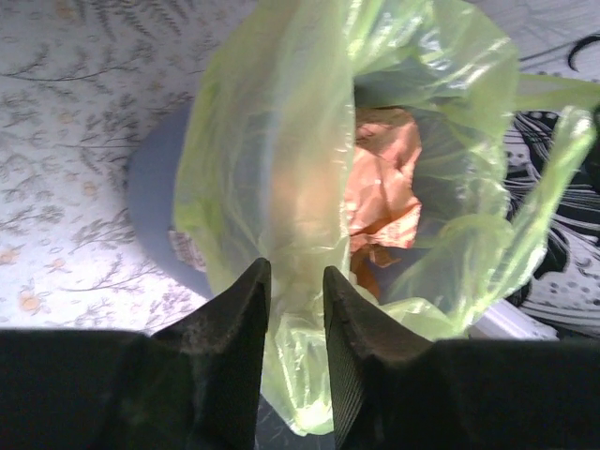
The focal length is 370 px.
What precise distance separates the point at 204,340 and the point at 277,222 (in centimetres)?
9.1

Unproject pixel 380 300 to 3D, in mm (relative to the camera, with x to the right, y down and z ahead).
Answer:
(74, 63, 334)

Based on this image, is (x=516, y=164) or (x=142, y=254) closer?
(x=142, y=254)

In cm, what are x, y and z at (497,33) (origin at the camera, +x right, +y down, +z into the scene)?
(13.4, -13.4, 24.3)

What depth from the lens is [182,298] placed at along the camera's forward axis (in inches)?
16.88

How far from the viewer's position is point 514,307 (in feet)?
1.898

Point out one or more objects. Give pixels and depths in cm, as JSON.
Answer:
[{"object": "bag", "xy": [281, 141], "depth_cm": 16.0}]

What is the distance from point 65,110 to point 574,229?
858 mm

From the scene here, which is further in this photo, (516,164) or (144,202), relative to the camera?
(516,164)

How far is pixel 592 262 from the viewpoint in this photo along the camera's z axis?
0.705 metres

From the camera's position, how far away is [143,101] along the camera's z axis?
38.5 centimetres

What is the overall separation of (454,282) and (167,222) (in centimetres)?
22.3

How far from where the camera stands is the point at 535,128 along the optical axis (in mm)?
710

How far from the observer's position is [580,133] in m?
0.209

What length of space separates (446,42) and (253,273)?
0.218 m

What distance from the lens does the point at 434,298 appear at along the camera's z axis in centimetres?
28.4

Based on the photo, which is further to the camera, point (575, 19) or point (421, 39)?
point (575, 19)

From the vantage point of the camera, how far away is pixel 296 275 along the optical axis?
0.522 ft
